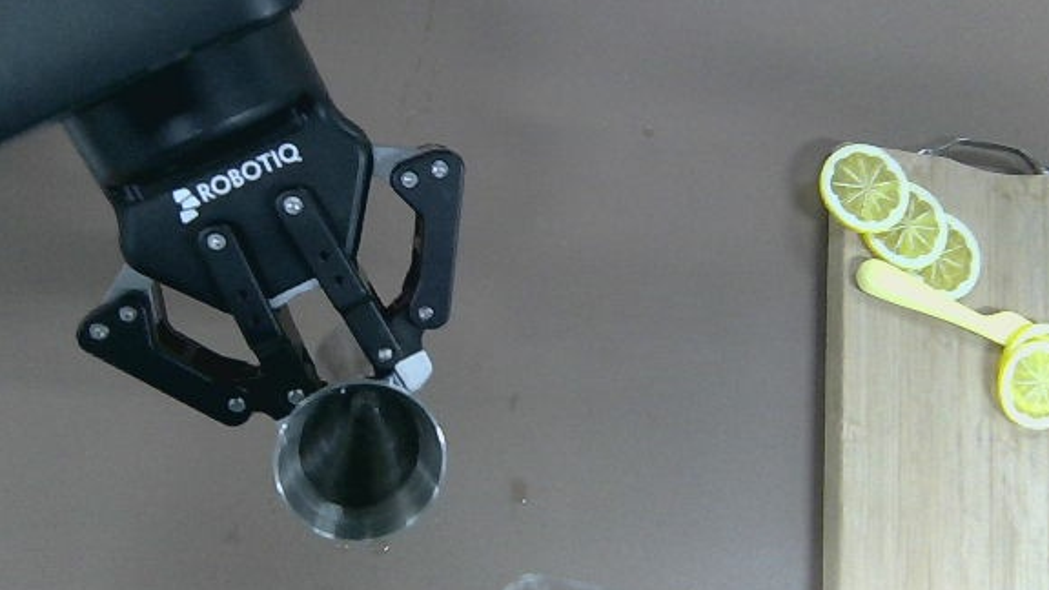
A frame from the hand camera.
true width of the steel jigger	48 millimetres.
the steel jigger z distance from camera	260 millimetres.
